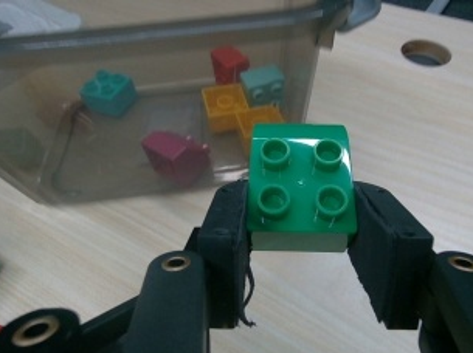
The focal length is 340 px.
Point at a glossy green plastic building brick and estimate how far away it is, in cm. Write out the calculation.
Position in the image: (300, 188)
Endpoints: (248, 188), (352, 188)
Size in the image = 352 - 248 = 104 px
Actual size ~ 3.1 cm
Depth = focal length * actual size / size in the image = 340 * 3.1 / 104 = 10.1 cm
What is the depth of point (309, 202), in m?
0.097
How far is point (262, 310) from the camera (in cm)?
19.4
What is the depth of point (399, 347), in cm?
18.1
